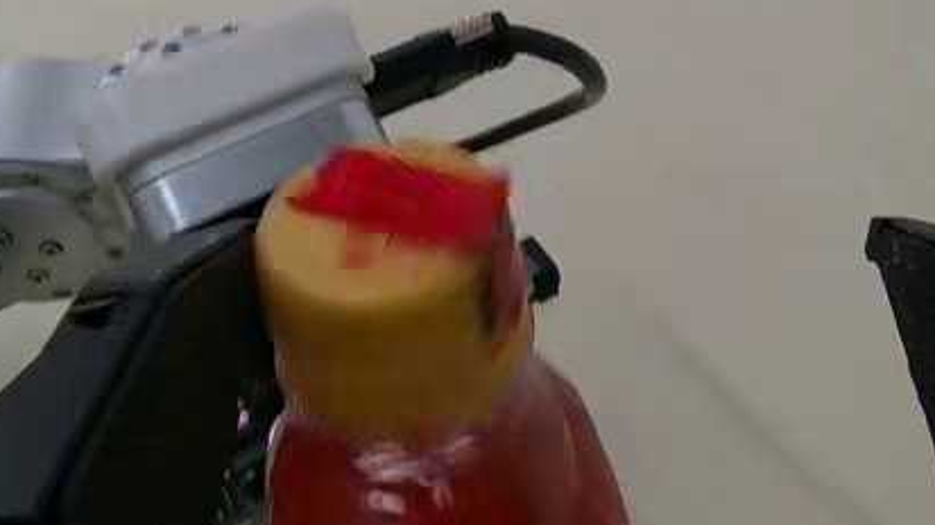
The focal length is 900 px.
> What's the cap at (x=381, y=265)'s width in m?
That'd be about 0.028 metres.
> From where this photo was taken, how far away is the cap at (x=381, y=265) in m?
The depth is 0.090 metres.
